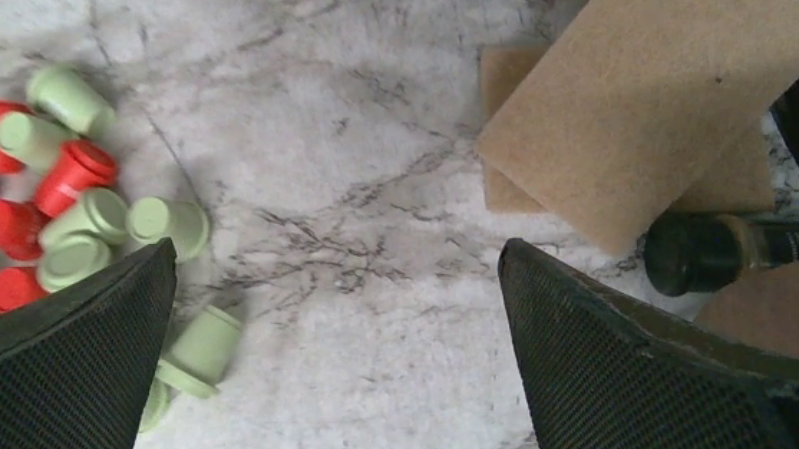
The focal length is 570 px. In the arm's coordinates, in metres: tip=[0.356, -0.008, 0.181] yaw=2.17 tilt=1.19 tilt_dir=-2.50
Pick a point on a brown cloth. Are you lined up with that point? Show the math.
Brown cloth: pixel (682, 50)
Spot straight below the gripper: (371, 317)
Offset right in the image: about 0.157 m
Offset up in the image: about 0.116 m
Image right, in the arm's axes = (cos(yaw), sin(yaw)) = (cos(2.17), sin(2.17)) = (-0.564, 0.826)
Image up, in the arm's axes = (-sin(yaw), cos(yaw)) = (-0.826, -0.564)
Move = offset right * image right + offset up * image up = 0.157 * (-0.564, 0.826) + 0.116 * (-0.826, -0.564) = (-0.184, 0.064) m
Target = tip + move = (0.356, -0.008) + (-0.184, 0.064) = (0.172, 0.056) m
Distance to move = sqrt((-0.184)^2 + 0.064^2) = 0.195 m
Lined up (within 0.02 m)? 0.195 >= 0.02, so no
